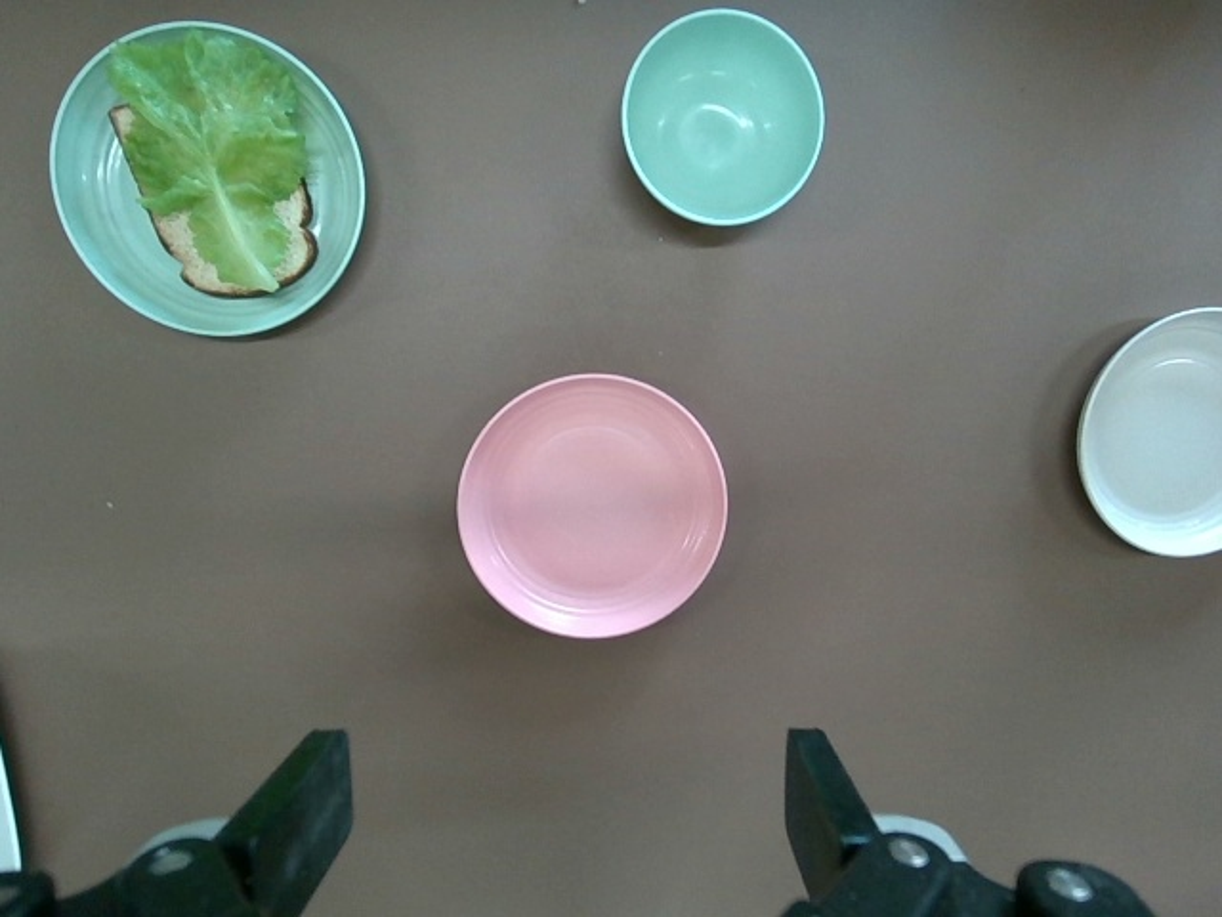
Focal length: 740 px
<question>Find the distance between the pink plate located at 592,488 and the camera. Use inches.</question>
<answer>22.2</answer>
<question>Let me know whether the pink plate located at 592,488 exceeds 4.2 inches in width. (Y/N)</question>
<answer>Y</answer>
